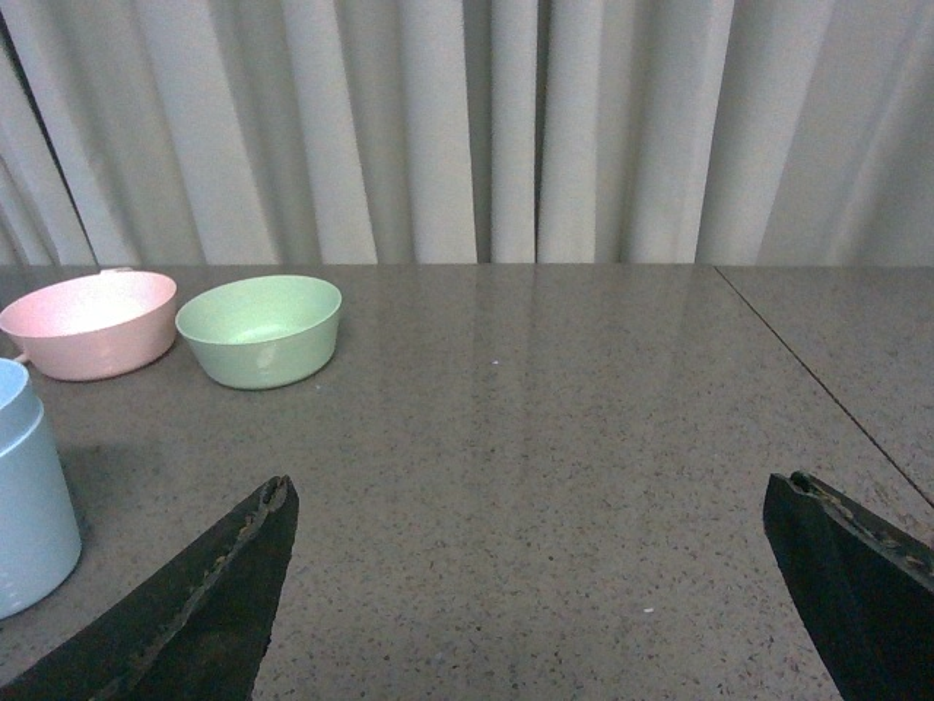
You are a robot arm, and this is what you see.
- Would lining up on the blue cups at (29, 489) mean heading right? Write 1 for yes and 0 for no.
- 0
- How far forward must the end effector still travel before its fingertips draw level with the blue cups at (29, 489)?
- 10.8 cm
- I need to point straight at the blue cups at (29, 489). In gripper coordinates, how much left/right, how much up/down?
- 19.5 cm left, 10.2 cm down
